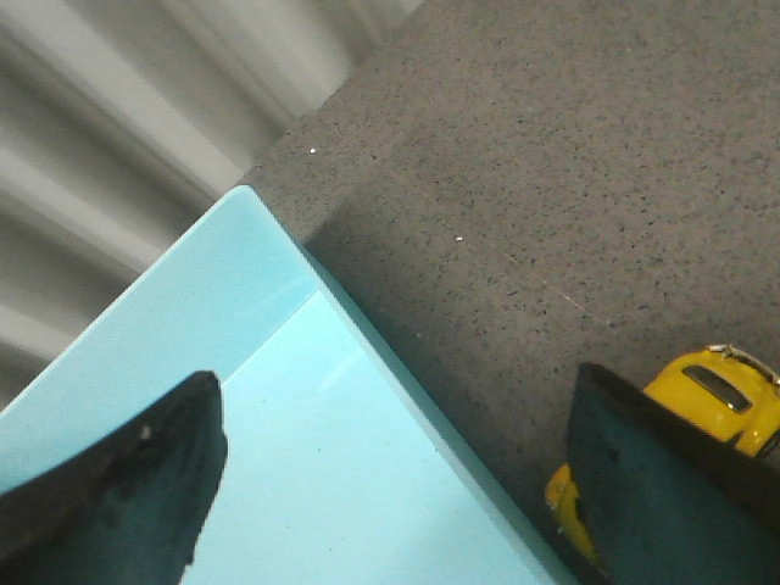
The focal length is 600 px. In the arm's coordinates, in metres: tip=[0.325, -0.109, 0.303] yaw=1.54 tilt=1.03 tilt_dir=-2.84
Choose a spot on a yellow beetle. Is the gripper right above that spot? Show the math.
Yellow beetle: at (716, 386)
Where the gripper would land: (520, 526)
Offset right in the picture ≈ 0.066 m
Offset up in the picture ≈ 0.056 m
Picture right, in the arm's axes = (cos(yaw), sin(yaw)) = (cos(1.54), sin(1.54)) = (0.031, 1.000)
Picture up, in the arm's axes = (-sin(yaw), cos(yaw)) = (-1.000, 0.031)
Move = offset right × picture right + offset up × picture up = 0.066 × (0.031, 1.000) + 0.056 × (-1.000, 0.031) = (-0.054, 0.068) m
Goal = tip + move = (0.325, -0.109) + (-0.054, 0.068) = (0.271, -0.041) m
Distance to move = √((-0.054)² + 0.068²) = 0.087 m
Lined up (within 0.02 m)? 0.087 ≥ 0.02, so no
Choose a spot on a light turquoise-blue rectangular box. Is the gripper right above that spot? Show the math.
Light turquoise-blue rectangular box: at (354, 484)
Where the gripper would land: (520, 526)
Offset right in the picture ≈ -0.111 m
Offset up in the picture ≈ 0.045 m
Picture right, in the arm's axes = (cos(yaw), sin(yaw)) = (cos(1.54), sin(1.54)) = (0.031, 1.000)
Picture up, in the arm's axes = (-sin(yaw), cos(yaw)) = (-1.000, 0.031)
Move = offset right × picture right + offset up × picture up = -0.111 × (0.031, 1.000) + 0.045 × (-1.000, 0.031) = (-0.048, -0.110) m
Goal = tip + move = (0.325, -0.109) + (-0.048, -0.110) = (0.277, -0.219) m
Distance to move = √((-0.048)² + (-0.110)²) = 0.120 m
Lined up (within 0.02 m)? 0.120 ≥ 0.02, so no
